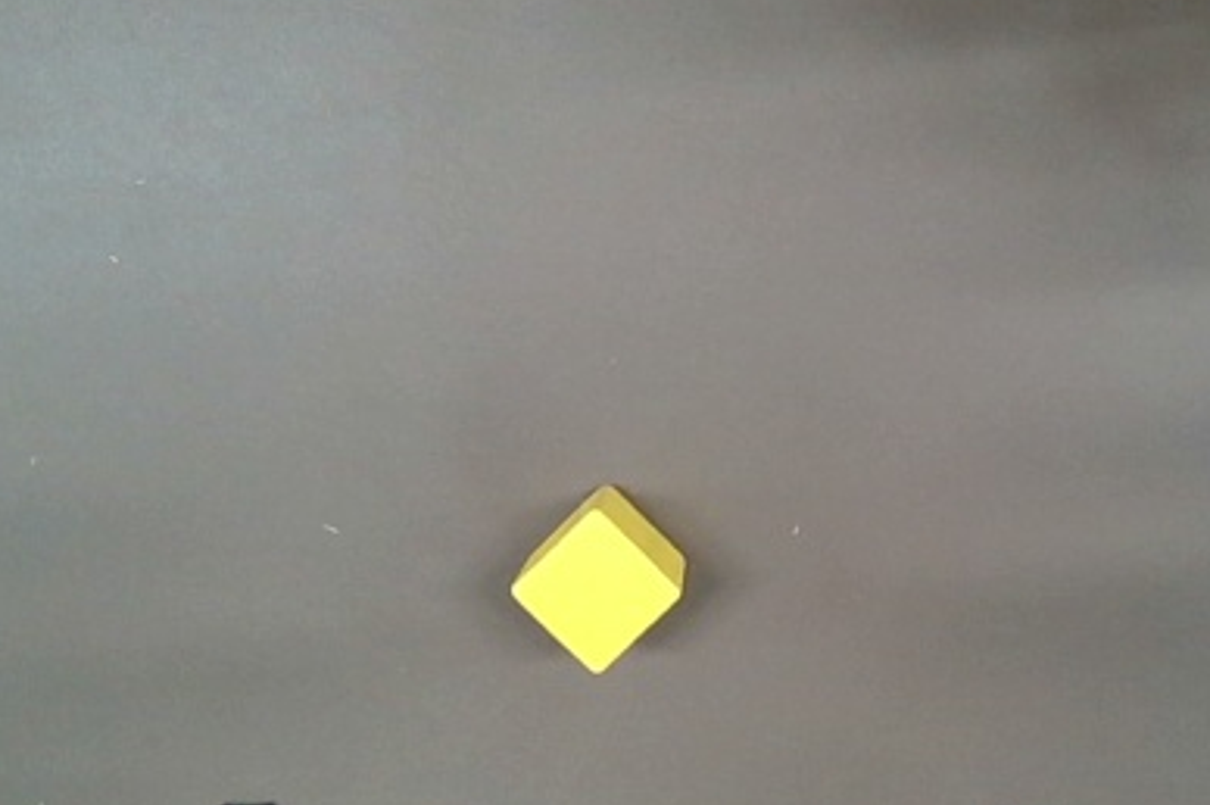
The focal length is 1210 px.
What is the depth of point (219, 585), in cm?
52.4
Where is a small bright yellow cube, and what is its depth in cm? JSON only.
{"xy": [606, 572], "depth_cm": 46.3}
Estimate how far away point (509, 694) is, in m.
0.530
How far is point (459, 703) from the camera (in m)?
0.531
